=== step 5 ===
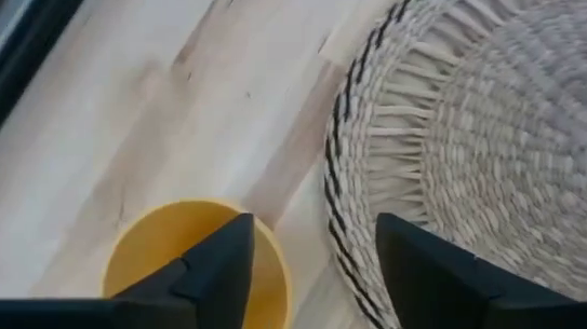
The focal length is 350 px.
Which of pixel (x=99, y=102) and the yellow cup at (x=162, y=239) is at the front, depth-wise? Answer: yellow cup at (x=162, y=239)
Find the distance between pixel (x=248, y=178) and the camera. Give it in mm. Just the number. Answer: 252
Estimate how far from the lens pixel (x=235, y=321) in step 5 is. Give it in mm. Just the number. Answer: 82
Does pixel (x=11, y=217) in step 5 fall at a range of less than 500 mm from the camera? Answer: yes
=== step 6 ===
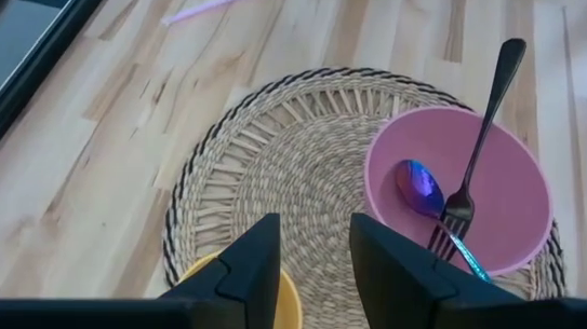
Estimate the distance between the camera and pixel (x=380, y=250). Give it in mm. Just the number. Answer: 80
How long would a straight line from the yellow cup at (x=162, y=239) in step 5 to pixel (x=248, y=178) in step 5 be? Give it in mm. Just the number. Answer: 101
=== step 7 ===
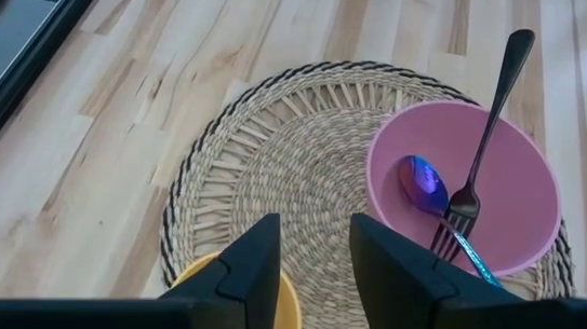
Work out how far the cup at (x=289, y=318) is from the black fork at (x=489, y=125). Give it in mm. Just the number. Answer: 232
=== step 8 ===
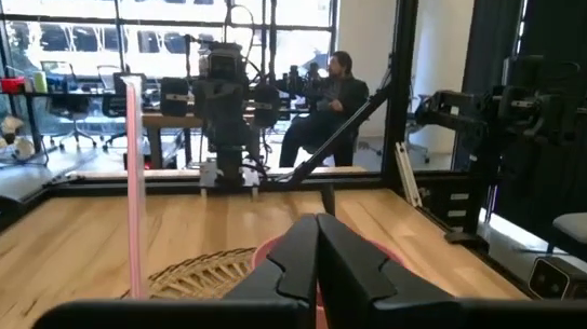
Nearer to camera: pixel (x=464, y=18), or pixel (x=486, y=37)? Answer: pixel (x=486, y=37)
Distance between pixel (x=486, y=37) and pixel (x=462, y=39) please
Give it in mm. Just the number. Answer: 970
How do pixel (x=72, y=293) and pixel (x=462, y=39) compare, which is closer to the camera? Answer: pixel (x=72, y=293)
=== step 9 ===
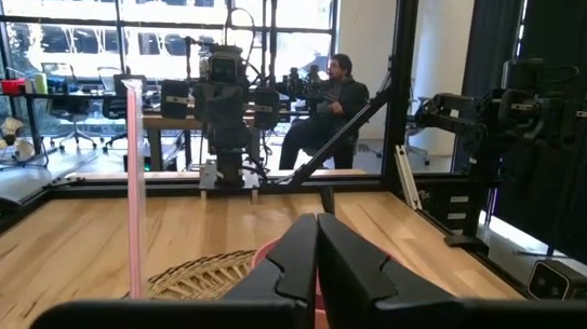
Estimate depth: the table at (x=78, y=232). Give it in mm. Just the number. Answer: 556
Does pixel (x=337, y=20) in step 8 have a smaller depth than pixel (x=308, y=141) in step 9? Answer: no
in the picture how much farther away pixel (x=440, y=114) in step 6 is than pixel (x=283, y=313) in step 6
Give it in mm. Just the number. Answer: 111
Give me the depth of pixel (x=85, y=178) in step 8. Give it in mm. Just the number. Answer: 749
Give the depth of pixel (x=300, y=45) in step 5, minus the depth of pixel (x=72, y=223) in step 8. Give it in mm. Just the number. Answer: -318
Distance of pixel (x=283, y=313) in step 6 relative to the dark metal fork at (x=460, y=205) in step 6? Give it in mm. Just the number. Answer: 192
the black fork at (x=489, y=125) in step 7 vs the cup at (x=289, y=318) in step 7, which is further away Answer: black fork
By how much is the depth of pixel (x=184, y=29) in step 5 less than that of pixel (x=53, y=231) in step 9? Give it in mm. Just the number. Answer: 287
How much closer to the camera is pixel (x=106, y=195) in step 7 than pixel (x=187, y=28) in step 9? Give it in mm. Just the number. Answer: 3666
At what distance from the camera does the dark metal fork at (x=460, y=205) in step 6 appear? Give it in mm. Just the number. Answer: 313
